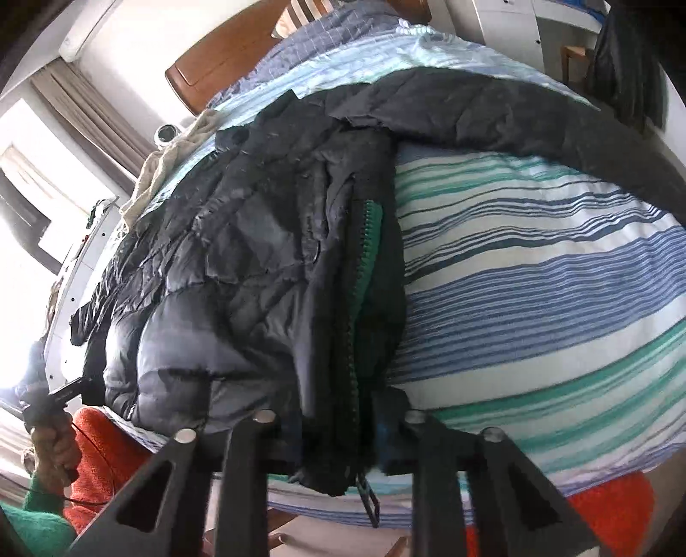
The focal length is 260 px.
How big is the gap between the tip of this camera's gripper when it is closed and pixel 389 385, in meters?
0.03

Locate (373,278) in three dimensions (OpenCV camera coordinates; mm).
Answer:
(17, -8, 127)

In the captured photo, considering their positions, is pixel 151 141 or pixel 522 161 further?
pixel 151 141

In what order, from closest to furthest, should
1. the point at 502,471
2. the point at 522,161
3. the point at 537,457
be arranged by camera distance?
1. the point at 502,471
2. the point at 537,457
3. the point at 522,161

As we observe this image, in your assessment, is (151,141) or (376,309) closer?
(376,309)

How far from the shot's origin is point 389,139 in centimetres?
22.7

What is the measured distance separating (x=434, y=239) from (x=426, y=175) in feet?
0.25

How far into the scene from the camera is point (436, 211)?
178 mm

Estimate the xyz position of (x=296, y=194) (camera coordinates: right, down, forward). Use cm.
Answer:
(-3.7, -8.7, 21.3)

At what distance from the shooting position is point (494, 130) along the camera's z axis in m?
0.18

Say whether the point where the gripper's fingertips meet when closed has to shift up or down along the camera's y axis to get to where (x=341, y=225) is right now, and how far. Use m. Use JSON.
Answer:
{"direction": "up", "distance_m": 0.073}

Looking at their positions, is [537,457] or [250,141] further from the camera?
[250,141]

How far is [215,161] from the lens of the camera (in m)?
0.42

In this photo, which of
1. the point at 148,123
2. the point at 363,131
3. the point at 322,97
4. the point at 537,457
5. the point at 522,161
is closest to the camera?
the point at 537,457

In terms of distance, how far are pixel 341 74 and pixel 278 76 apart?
0.71 meters

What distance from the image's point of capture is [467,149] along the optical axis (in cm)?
19.9

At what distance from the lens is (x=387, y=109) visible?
24.7 cm

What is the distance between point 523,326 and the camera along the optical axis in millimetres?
116

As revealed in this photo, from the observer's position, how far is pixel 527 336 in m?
0.11

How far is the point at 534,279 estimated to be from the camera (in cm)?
12.3

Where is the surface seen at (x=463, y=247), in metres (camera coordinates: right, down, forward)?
(0.080, -0.030, 0.153)

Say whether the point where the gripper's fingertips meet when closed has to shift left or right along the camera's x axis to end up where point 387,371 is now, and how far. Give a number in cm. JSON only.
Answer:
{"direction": "right", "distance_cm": 2.5}

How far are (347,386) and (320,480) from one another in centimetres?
3.9

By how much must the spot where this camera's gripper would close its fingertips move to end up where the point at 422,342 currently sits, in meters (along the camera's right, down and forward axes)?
(0.044, -0.010, 0.008)

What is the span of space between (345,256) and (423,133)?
195 mm

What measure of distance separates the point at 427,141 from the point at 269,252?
195mm

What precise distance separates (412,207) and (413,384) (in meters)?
0.13
